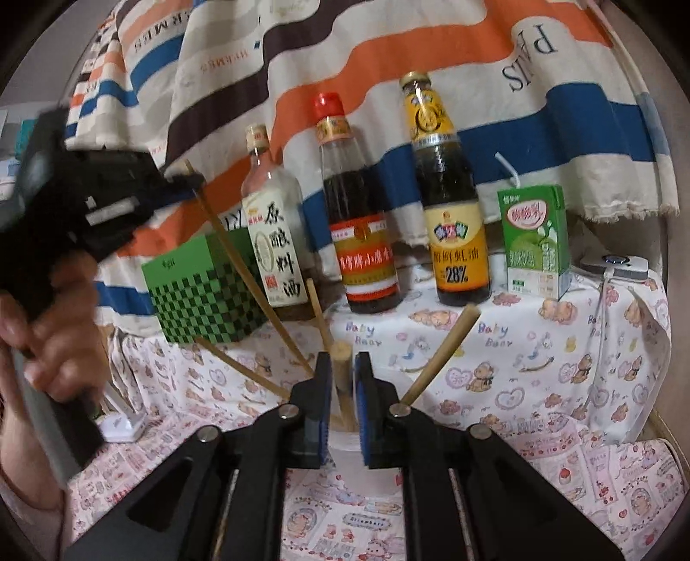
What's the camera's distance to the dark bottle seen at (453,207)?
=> roughly 21.5 cm
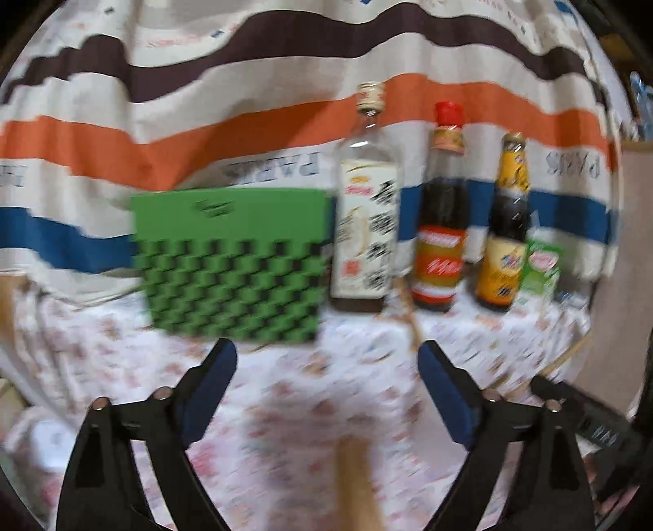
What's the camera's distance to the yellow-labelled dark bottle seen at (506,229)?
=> roughly 25.1 cm
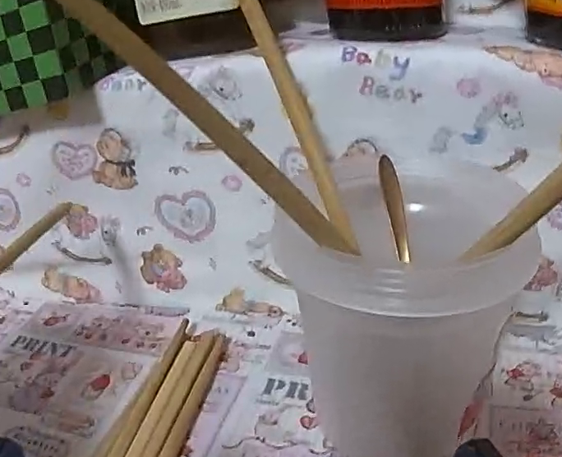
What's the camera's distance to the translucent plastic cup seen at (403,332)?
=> roughly 14.4 cm
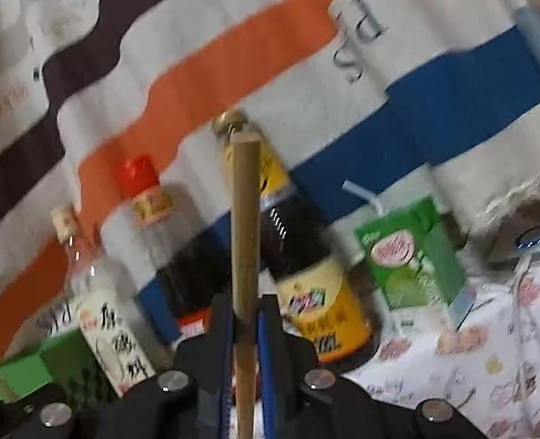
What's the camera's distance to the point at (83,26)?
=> roughly 36.6 cm
